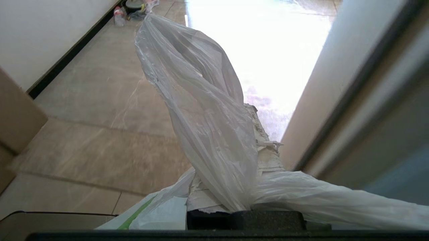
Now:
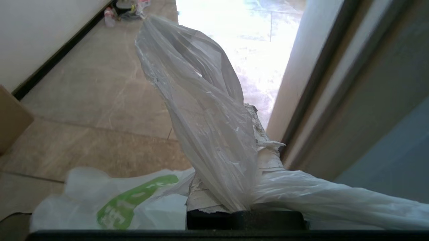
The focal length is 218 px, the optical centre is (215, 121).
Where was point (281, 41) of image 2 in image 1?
[292, 41]
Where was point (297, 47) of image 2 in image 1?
[330, 47]
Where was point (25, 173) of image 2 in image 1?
[42, 174]
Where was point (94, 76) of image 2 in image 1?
[106, 75]
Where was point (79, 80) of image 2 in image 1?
[91, 80]
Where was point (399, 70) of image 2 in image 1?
out of view
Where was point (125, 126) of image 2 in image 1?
[139, 125]
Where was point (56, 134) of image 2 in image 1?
[70, 134]
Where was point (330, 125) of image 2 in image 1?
[378, 126]
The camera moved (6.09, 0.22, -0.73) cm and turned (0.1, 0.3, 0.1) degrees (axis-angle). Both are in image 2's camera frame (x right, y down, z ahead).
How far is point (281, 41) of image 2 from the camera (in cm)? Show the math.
Match in image 1: (292, 41)
Lens distortion: small
Corrected for the turn = (292, 41) rotated by (-0.1, -0.3, -0.1) degrees = (291, 41)
Parallax in x = 291 - 281 = 10 px
Pixels from centre = 291 - 215 = 76 px
Depth = (focal length * move right - pixels from centre * move ahead) / parallax = (218 * 6.09 - 76 * (-0.73)) / 10 = (1327.62 - (-55.48)) / 10 = 1383.1 / 10 = 138.3 cm
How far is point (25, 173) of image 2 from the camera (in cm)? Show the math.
Match in image 1: (42, 174)
Lens distortion: small
Corrected for the turn = (42, 174) rotated by (-0.1, -0.3, -0.1) degrees = (40, 175)
Parallax in x = 40 - 25 = 15 px
Pixels from centre = 40 - 215 = -175 px
Depth = (focal length * move right - pixels from centre * move ahead) / parallax = (218 * 6.09 - (-175) * (-0.73)) / 15 = (1327.62 - 127.75) / 15 = 1199.87 / 15 = 80.0 cm
